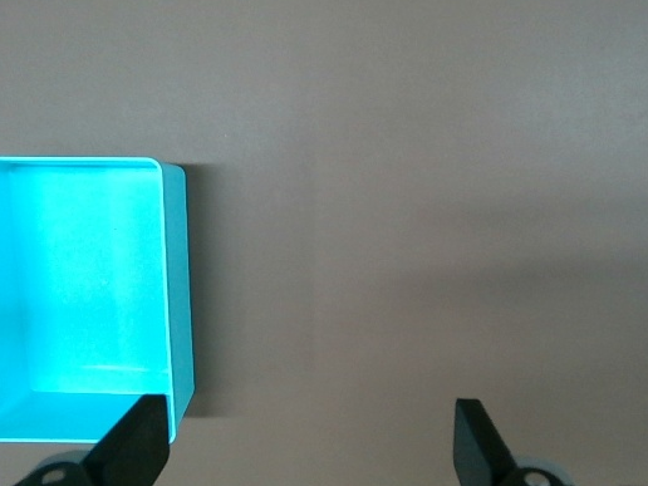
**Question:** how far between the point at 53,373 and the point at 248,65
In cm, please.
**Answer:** Around 47.8 centimeters

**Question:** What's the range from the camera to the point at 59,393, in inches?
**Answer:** Around 26.0 inches

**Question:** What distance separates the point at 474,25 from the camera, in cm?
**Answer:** Around 55.5 centimeters

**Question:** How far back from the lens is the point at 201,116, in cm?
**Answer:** Around 59.0 centimeters

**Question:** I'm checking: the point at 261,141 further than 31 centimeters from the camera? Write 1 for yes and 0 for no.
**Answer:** 1

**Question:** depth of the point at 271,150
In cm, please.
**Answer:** Around 59.2 centimeters

